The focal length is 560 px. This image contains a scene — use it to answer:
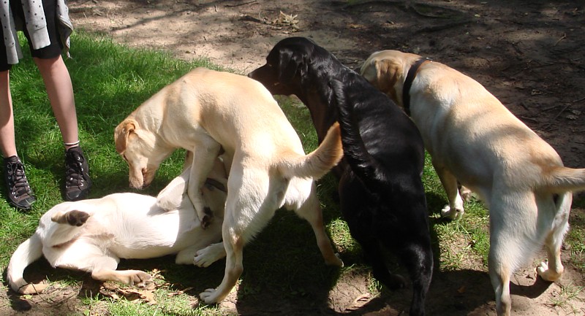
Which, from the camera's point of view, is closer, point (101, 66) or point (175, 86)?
point (175, 86)

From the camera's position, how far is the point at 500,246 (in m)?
2.83

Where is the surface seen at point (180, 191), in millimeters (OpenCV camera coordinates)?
(-692, 207, 3469)

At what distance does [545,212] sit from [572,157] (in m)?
1.69

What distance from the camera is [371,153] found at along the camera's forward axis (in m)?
3.10

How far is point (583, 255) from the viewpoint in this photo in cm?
352

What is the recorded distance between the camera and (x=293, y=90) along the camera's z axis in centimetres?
411

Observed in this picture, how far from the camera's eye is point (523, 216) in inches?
109

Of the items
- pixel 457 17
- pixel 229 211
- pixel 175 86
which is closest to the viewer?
pixel 229 211

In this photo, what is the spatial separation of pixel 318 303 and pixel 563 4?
567 centimetres

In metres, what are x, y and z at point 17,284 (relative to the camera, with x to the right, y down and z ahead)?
(-1.54, 0.71, 3.16)

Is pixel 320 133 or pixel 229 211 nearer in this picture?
pixel 229 211

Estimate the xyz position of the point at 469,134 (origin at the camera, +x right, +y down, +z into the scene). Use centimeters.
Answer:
(102, -14, 325)

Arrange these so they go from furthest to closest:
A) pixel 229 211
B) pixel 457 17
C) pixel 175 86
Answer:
1. pixel 457 17
2. pixel 175 86
3. pixel 229 211

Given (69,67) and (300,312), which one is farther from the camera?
(69,67)

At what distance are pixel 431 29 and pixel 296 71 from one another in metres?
3.11

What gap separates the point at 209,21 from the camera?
6.88 meters

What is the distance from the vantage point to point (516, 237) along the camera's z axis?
2.80 metres

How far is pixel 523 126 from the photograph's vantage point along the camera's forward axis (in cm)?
319

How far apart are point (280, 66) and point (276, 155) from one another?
3.97ft

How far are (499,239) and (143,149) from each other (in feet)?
7.63

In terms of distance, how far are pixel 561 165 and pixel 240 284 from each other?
1.88 m

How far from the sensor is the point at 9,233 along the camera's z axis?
361 centimetres
